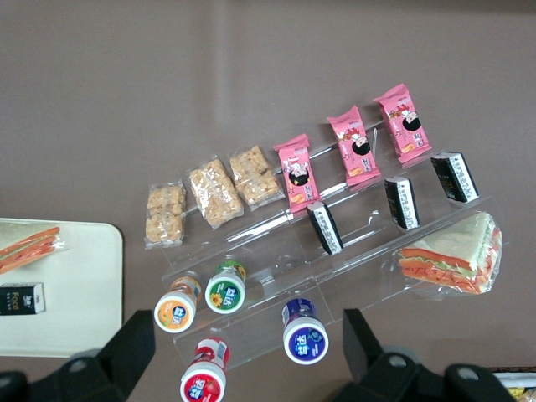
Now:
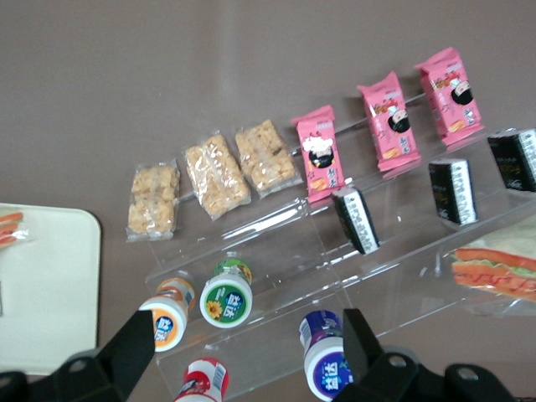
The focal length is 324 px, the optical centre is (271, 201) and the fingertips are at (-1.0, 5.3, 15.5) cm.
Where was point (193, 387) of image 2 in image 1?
[202, 357]
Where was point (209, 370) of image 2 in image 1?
[214, 346]
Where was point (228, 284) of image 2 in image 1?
[226, 280]
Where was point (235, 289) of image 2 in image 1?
[232, 284]
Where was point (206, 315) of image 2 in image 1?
[210, 304]
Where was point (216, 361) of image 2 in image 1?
[219, 339]
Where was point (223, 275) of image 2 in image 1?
[222, 273]
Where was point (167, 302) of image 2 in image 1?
[180, 295]
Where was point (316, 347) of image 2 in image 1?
[291, 324]
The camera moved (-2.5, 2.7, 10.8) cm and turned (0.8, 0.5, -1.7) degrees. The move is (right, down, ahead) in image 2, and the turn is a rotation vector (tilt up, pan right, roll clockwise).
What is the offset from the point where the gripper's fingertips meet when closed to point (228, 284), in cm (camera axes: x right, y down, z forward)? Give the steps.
Match in image 1: (226, 280)
Lens distortion: small
Corrected for the turn = (226, 280) rotated by (-0.8, -0.5, 1.7) degrees = (221, 283)
Disparity in x = 221 - 228 = -7 px, too small to triangulate
Depth by eye ≈ 33.8 cm
Right of the camera = (x - centre x) · depth / focal length = (228 - 271) · 33.8 / 324 = -4.5 cm
Down from the camera = (y - centre y) · depth / focal length = (284 - 201) · 33.8 / 324 = 8.7 cm
From the fingertips = (right, down, depth) - fingertips = (-4.5, 8.7, 33.8) - (-1.0, 5.3, 15.5) = (-3.5, 3.4, 18.3) cm
Would the fingertips close on that exact spot? no
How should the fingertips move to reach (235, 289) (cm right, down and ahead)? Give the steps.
Match in image 1: (232, 284)
Lens distortion: small
Corrected for the turn = (232, 284) rotated by (-0.8, -0.5, 1.7) degrees = (226, 288)
Disparity in x = 226 - 235 = -9 px, too small to triangulate
Depth by eye ≈ 33.9 cm
Right of the camera = (x - centre x) · depth / focal length = (235 - 271) · 33.9 / 324 = -3.8 cm
Down from the camera = (y - centre y) · depth / focal length = (289 - 201) · 33.9 / 324 = 9.2 cm
From the fingertips = (right, down, depth) - fingertips = (-3.8, 9.2, 33.9) - (-1.0, 5.3, 15.5) = (-2.8, 3.9, 18.4) cm
Would the fingertips close on that exact spot? no
